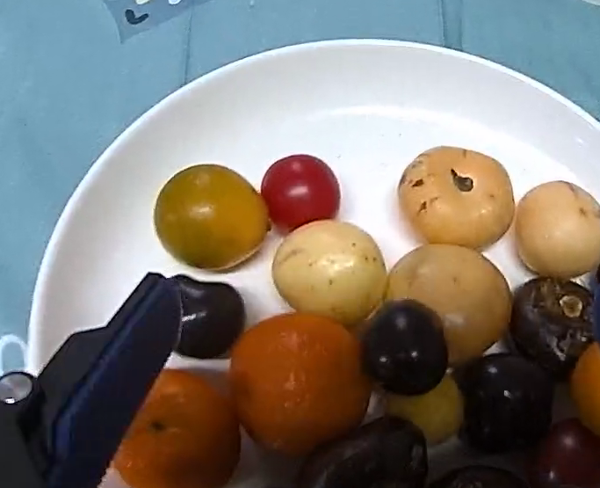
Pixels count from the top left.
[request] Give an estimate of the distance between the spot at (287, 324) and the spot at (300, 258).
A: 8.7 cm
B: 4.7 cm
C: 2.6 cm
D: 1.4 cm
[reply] C
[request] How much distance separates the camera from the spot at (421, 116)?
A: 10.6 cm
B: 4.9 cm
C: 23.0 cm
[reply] C
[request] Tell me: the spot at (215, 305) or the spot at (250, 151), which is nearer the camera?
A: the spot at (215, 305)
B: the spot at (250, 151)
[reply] A
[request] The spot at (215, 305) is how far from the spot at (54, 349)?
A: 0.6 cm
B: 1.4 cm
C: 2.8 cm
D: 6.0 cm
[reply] D
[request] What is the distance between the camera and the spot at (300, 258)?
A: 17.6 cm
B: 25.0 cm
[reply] A
